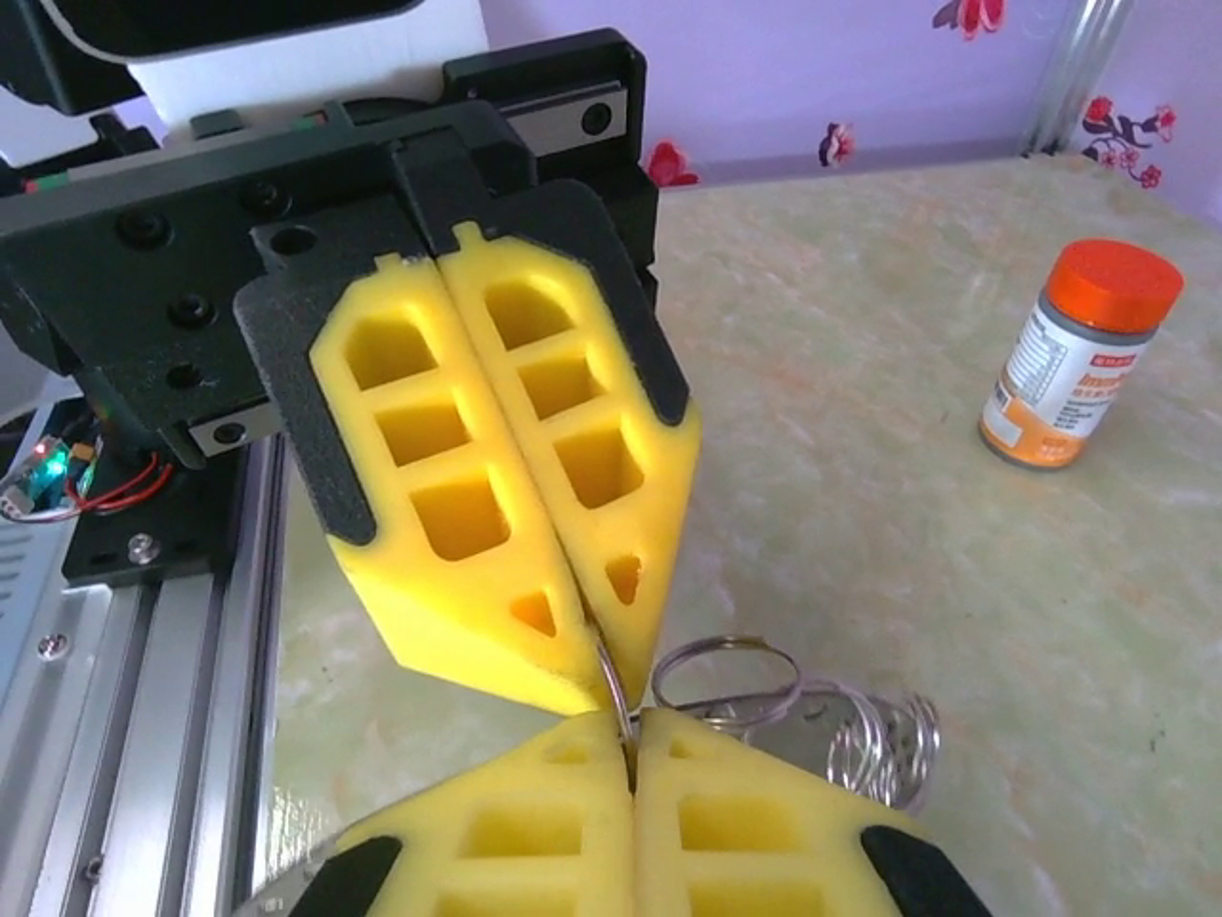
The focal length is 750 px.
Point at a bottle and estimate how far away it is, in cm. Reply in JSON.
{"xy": [1110, 295], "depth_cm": 32.1}
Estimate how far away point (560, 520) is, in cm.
9.4
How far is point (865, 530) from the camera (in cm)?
36.2
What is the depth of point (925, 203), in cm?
61.5
